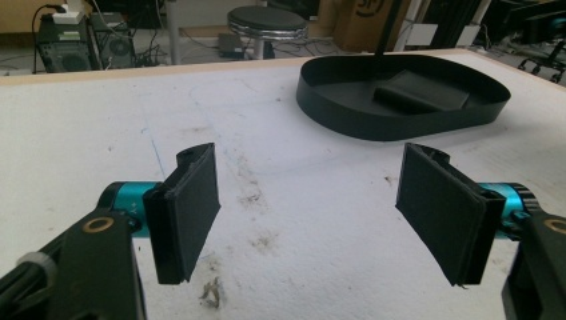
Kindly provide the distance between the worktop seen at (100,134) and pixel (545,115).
approximately 21.9 inches
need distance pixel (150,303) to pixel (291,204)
approximately 4.3 inches
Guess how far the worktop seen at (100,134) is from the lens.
approximately 9.8 inches
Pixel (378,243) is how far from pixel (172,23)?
approximately 68.2 inches
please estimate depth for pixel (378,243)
approximately 7.7 inches
